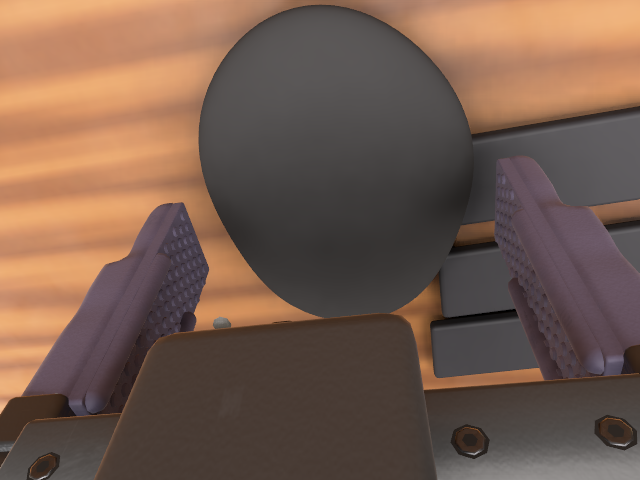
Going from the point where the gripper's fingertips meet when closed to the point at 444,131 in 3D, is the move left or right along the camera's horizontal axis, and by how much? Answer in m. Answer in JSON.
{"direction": "right", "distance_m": 0.030}

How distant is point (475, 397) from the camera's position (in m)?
0.070

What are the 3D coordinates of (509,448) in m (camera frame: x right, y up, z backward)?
(0.024, -0.026, -0.063)

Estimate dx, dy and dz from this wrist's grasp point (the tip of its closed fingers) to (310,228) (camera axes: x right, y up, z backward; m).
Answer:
(-0.009, -0.003, -0.003)

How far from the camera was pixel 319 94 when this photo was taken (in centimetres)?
13.4

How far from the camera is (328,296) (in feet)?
0.618

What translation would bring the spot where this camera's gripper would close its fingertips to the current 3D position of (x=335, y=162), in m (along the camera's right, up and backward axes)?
(-0.002, 0.016, 0.014)

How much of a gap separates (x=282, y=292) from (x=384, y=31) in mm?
103

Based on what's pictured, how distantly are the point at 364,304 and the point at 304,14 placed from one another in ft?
0.352

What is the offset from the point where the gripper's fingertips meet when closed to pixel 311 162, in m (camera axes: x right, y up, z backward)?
(-0.009, 0.016, 0.014)

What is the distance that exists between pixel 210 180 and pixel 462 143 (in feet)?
0.261

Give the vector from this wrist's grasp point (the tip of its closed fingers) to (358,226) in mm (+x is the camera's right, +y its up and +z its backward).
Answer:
(6, -2, -2)

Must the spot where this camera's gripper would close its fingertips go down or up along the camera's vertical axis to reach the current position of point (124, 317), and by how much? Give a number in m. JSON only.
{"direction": "down", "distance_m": 0.025}

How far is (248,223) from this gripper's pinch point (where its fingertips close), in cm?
3.1

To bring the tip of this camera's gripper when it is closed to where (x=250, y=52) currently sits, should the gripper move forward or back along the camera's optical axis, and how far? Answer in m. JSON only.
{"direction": "back", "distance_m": 0.025}

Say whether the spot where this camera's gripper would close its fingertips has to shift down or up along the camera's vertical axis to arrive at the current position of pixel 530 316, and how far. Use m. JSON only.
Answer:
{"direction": "down", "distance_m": 0.026}

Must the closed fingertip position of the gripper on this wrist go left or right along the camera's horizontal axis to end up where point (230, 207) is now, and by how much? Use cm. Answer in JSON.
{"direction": "left", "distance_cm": 3.6}

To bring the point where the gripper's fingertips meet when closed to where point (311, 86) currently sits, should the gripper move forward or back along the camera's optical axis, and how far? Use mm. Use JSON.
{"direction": "back", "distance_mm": 25}

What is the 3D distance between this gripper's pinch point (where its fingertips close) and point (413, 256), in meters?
0.033

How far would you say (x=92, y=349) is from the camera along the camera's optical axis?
107 mm
